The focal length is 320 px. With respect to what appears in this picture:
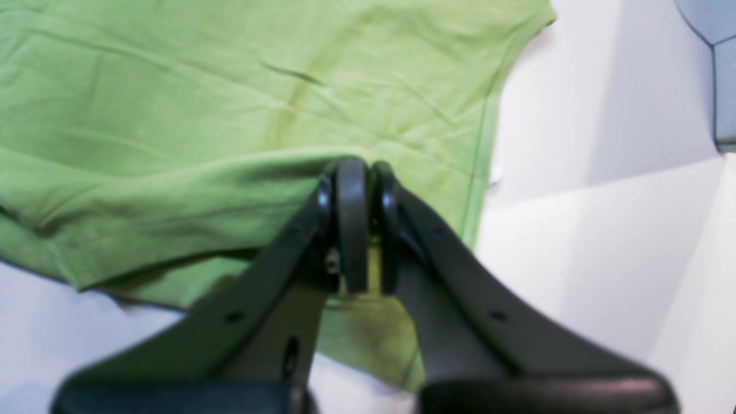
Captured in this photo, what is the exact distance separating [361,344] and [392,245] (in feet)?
0.300

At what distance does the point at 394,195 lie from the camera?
0.097 m

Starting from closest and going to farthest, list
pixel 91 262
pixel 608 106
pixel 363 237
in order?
pixel 363 237 < pixel 91 262 < pixel 608 106

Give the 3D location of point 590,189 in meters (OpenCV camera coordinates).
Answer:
(0.154, -0.012, 0.218)

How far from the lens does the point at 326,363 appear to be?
15.8 centimetres

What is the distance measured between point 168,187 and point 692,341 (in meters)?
0.365

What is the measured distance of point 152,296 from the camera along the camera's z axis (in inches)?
5.24

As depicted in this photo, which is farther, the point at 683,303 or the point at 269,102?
the point at 683,303

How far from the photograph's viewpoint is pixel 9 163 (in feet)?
0.428

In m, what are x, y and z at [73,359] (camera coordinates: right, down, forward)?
(-0.127, 0.065, 0.133)

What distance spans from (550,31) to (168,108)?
0.799 feet

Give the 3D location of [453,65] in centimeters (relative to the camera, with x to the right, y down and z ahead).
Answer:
(5.2, -8.7, 19.3)

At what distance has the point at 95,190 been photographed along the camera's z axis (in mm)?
126

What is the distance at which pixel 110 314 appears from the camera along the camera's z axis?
5.37 inches

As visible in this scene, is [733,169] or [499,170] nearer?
[499,170]

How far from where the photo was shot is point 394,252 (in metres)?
0.094

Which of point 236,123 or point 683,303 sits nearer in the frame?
point 236,123

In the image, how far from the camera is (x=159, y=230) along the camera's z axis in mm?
130

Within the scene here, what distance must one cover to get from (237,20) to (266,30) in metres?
0.015

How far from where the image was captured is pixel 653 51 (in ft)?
0.803

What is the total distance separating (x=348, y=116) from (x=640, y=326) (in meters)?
0.253

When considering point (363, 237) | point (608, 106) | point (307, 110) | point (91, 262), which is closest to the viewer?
point (363, 237)

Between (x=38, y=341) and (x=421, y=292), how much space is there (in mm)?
165
